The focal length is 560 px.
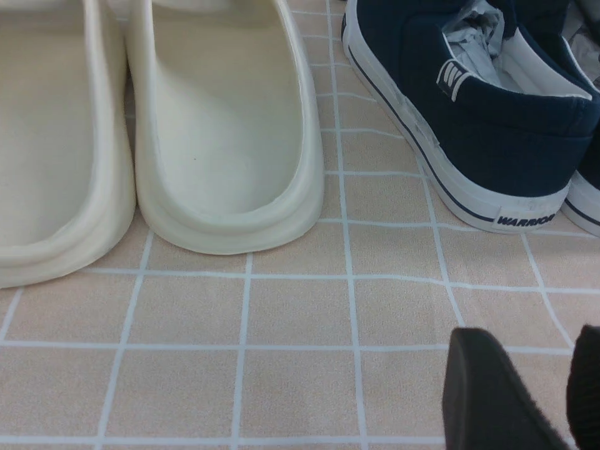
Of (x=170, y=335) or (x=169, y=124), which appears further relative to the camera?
(x=169, y=124)

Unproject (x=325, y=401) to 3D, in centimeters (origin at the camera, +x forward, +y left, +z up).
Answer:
(26.8, -1.2, -8.4)

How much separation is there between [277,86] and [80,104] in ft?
0.426

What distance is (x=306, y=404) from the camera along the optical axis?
266 millimetres

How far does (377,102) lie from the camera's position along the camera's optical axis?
448 millimetres

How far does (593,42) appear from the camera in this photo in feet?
1.232

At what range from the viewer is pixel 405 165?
0.398 m

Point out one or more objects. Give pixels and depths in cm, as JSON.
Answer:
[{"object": "navy slip-ons", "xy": [507, 125], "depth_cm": 30.5}]

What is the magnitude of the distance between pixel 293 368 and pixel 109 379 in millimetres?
87

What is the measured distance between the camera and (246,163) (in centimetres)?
35.8

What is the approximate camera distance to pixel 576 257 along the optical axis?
0.351m

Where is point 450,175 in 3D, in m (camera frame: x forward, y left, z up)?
(0.351, -0.094, 0.031)

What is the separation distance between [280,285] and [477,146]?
0.454 feet

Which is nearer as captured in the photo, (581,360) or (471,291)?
(581,360)

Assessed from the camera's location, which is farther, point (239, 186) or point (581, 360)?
point (239, 186)

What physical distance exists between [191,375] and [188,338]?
2.1 cm

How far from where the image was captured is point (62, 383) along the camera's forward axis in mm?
265

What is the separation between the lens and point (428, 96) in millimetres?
352
